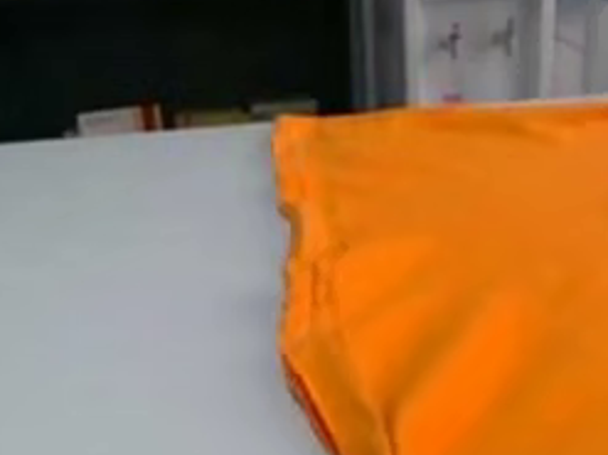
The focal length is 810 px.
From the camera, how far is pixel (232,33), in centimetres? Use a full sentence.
The distance between the lens and pixel (232,33) is 183.7 cm.
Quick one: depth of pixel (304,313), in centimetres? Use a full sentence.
The distance between the lens and pixel (304,313) is 31.5 cm.
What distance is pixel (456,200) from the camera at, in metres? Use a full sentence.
Pixel (456,200) has a depth from the camera of 0.440 m.
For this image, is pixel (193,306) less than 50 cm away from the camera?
Yes
